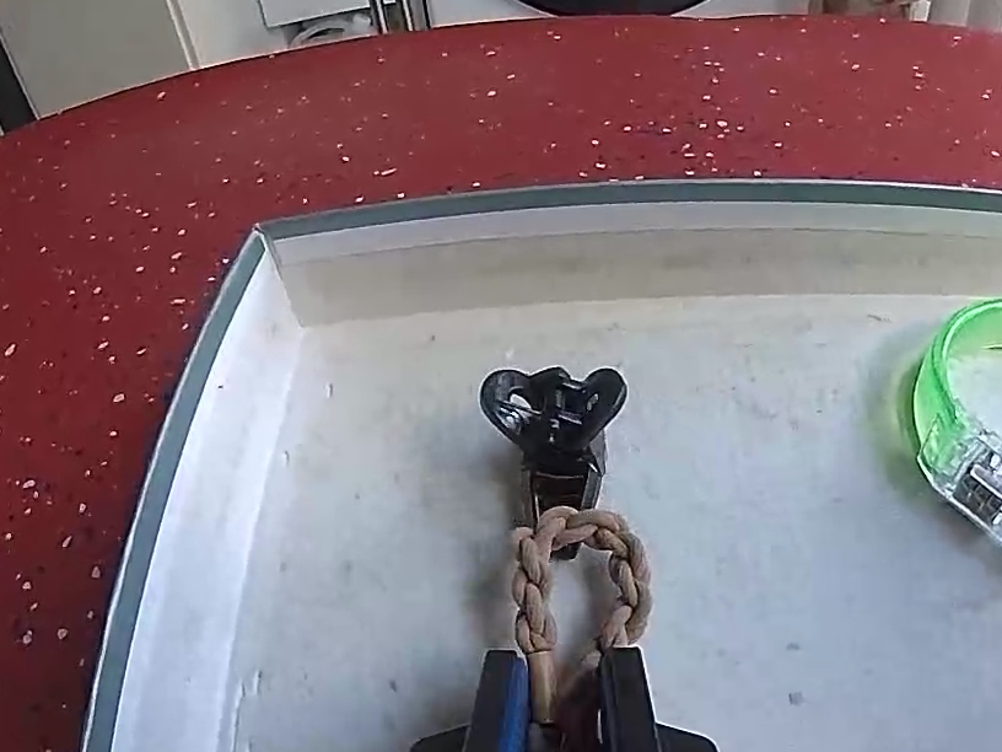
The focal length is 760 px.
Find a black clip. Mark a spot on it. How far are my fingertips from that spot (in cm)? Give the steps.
Where the fingertips would meet: at (566, 676), depth ≈ 13.1 cm
Black clip: at (555, 417), depth ≈ 14.4 cm
Forward = object depth - fingertip depth = 14.4 - 13.1 = 1.3 cm
Right of the fingertips ≈ -0.2 cm
Down from the fingertips ≈ -4.7 cm
Straight-line distance = √(forward² + right² + down²) = √(1.3² + (-0.2)² + (-4.7)²) = 4.9 cm
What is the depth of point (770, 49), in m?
0.285
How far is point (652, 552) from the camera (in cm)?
15.1
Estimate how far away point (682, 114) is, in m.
0.252
